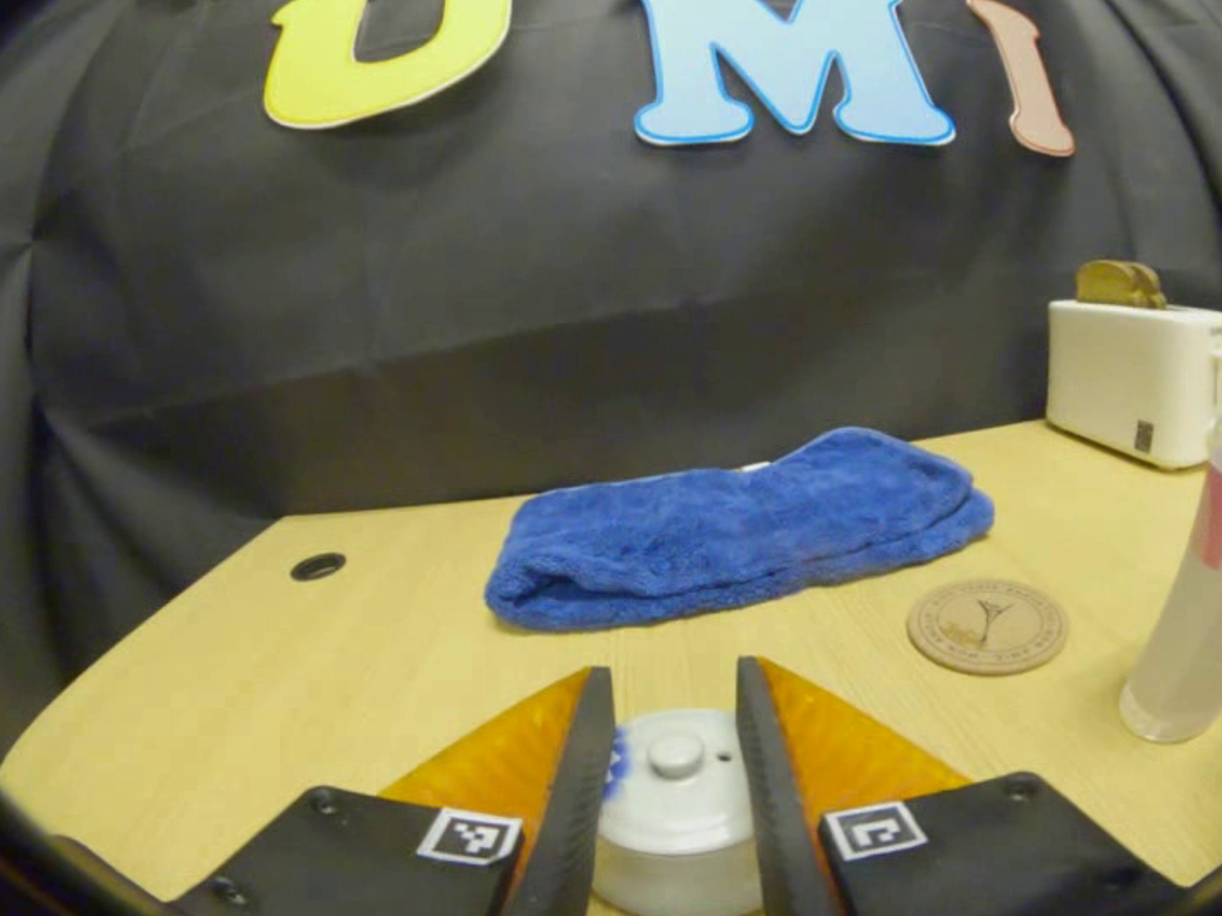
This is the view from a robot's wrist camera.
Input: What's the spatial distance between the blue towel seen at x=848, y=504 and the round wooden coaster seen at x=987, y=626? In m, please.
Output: 0.156 m.
